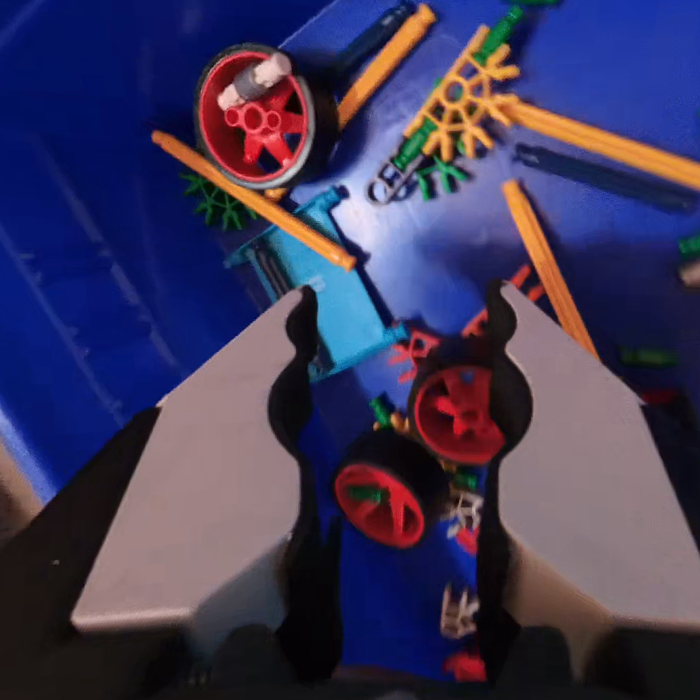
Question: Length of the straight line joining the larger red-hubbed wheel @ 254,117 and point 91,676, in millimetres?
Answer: Approx. 160 millimetres.

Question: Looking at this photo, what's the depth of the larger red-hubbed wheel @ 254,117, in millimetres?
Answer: Approx. 178 millimetres.

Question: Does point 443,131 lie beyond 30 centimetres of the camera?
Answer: No.

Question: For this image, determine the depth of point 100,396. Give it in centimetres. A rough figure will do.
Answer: Approx. 16 centimetres.

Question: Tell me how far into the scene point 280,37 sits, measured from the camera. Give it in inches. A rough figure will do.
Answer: Approx. 7 inches.

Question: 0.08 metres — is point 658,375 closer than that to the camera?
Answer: No.

